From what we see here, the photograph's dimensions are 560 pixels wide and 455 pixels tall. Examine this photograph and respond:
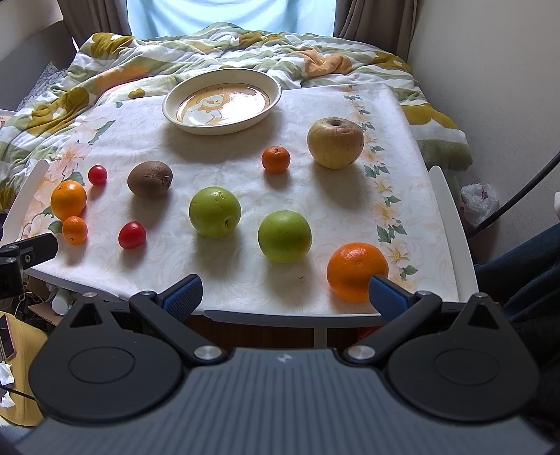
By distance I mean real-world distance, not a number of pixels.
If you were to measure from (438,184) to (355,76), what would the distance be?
28.85 inches

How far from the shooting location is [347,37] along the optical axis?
3.887 feet

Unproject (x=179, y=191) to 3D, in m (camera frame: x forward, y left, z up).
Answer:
(0.305, 0.129, 0.030)

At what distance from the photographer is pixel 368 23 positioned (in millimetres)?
1087

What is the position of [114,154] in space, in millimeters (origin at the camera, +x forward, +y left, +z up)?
(345, 268, 97)

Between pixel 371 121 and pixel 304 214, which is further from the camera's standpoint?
pixel 371 121

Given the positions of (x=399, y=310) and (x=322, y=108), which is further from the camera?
(x=322, y=108)

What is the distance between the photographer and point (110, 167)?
1.082 feet

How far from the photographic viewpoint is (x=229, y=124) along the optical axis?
32.7 centimetres

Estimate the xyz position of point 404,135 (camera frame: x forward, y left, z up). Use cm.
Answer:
(36.8, -19.1, 12.6)

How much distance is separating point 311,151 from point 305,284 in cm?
16.4

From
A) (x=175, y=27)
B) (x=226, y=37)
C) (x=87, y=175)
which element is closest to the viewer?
(x=87, y=175)

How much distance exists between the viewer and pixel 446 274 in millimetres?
241

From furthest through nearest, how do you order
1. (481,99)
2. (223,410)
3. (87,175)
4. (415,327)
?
(481,99) > (87,175) > (415,327) > (223,410)

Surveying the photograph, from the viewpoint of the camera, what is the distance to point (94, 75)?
806 millimetres

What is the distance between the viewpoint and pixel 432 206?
11.44 inches

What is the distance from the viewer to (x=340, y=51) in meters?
0.983

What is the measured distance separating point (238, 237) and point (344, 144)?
0.525ft

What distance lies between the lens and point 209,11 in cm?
115.5

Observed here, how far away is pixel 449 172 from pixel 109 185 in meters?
0.716

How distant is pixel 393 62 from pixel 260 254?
3.703ft

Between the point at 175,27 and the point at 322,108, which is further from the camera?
the point at 175,27

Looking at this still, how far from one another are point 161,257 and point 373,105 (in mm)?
421
